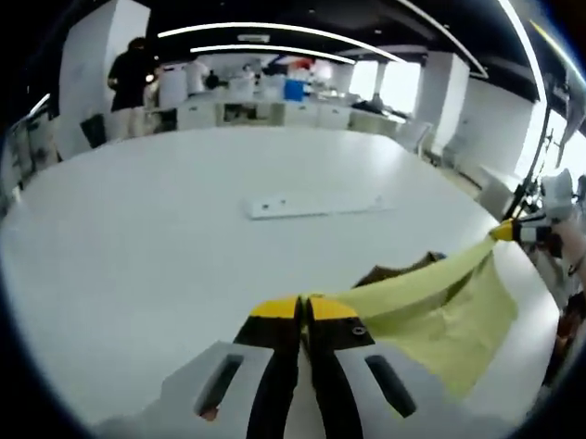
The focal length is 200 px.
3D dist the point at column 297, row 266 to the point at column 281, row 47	670.3 cm
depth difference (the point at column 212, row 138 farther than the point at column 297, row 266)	36.0 cm
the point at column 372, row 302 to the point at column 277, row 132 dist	68.5 cm
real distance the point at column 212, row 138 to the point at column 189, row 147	10.3 cm
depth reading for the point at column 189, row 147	52.0 cm
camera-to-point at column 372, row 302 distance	12.9 cm
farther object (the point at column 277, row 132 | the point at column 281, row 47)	The point at column 281, row 47
